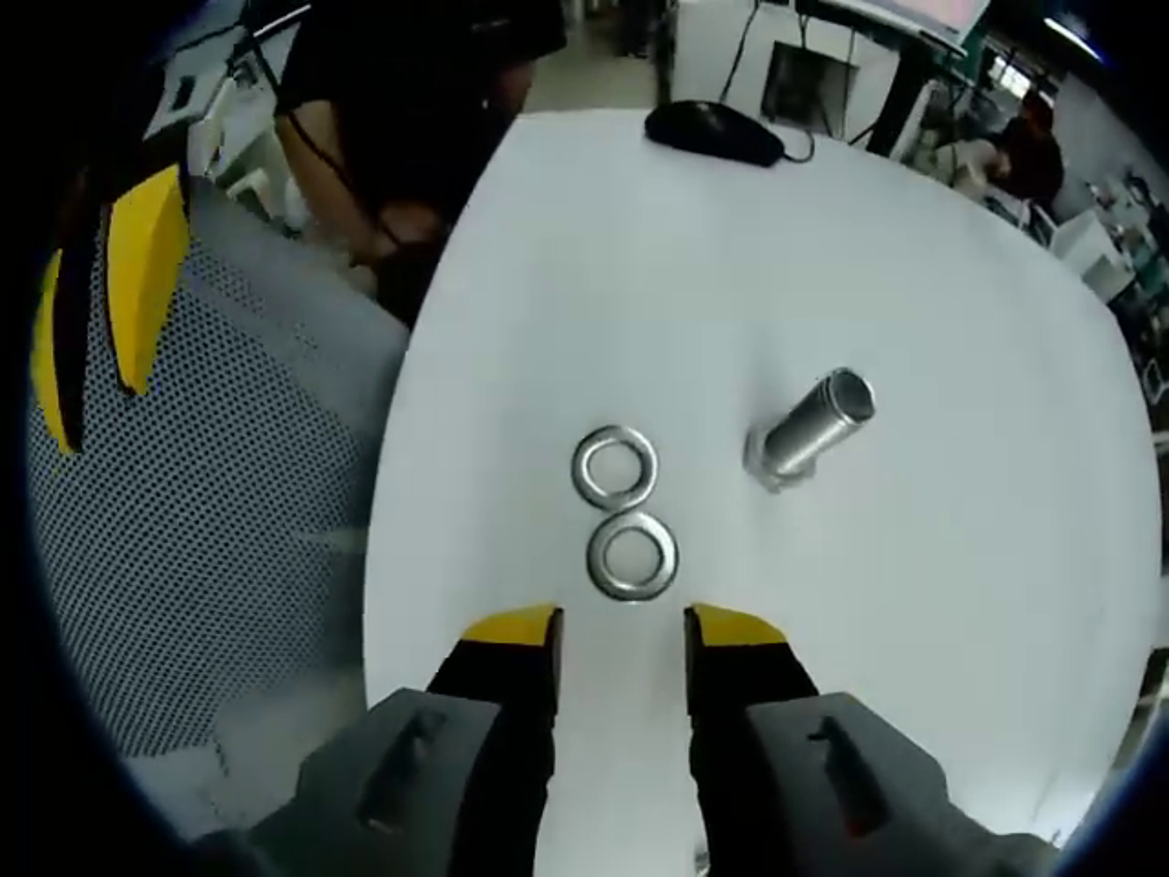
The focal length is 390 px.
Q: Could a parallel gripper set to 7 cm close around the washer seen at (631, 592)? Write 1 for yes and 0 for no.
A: 1
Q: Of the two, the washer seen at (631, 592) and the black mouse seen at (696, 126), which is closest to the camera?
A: The washer.
